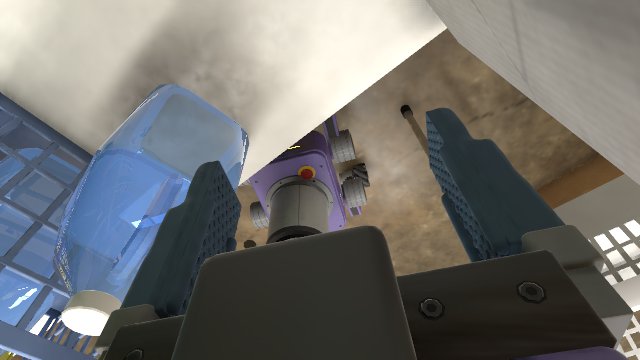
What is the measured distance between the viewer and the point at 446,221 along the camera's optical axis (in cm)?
163.1

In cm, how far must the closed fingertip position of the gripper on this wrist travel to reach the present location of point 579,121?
15.8

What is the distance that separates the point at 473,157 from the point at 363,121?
1.227m

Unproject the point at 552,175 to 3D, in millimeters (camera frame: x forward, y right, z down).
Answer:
(1490, 987, -19)

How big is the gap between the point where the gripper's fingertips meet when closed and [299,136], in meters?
0.379

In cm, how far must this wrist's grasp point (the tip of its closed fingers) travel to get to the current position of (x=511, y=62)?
18.4

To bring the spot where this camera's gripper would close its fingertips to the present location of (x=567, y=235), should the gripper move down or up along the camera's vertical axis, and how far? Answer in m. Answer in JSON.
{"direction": "down", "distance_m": 0.021}

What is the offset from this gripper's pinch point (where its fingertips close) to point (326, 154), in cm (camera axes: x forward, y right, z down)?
(78.8, 1.5, -6.1)

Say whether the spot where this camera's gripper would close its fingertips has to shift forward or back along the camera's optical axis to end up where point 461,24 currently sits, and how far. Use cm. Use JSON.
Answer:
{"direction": "forward", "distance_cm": 16.8}

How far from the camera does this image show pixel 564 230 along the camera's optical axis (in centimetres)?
8.1

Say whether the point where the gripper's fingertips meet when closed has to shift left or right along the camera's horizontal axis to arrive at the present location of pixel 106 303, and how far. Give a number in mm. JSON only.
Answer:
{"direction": "left", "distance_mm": 176}

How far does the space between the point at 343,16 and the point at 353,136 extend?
3.039ft

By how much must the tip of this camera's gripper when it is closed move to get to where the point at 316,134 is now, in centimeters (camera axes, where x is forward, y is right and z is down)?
(83.8, -1.3, -12.1)

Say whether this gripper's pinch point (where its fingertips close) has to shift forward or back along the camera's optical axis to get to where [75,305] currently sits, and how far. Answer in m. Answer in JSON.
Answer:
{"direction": "forward", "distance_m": 0.118}

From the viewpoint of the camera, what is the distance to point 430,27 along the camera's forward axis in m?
0.441

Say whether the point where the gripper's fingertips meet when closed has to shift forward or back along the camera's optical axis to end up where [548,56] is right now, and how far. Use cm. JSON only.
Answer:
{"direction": "forward", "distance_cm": 2.6}

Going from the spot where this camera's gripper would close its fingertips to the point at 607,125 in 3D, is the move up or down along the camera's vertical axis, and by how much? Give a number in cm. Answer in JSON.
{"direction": "up", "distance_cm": 1.9}

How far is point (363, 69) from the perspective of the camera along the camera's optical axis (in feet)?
1.543

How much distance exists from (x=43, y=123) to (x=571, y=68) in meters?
0.611

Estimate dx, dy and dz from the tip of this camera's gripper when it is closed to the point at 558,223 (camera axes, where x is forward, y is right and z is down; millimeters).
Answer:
(-73, 55, 18)
